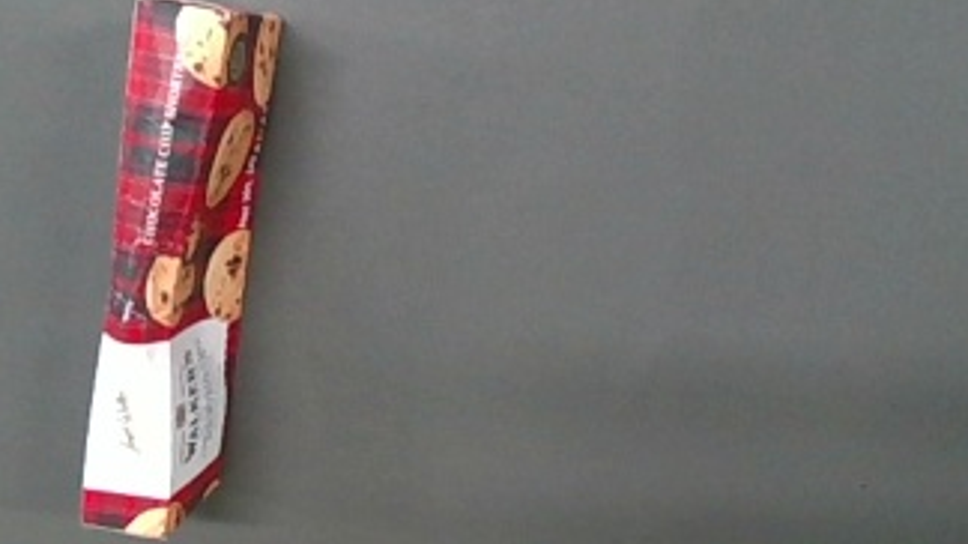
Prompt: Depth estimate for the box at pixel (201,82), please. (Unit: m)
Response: 0.470 m

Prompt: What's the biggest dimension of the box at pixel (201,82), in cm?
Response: 22.5 cm

